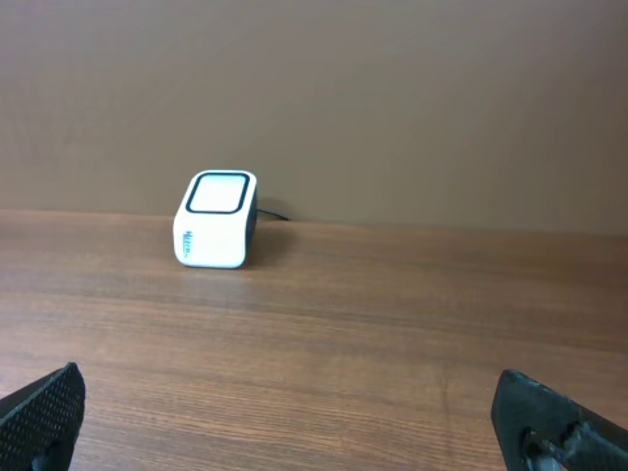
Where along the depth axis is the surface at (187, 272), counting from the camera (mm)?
507mm.

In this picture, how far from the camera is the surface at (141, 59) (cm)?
56.7cm.

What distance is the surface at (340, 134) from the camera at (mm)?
583mm.

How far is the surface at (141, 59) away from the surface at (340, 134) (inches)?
11.5in.

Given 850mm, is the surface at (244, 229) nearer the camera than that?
Yes.

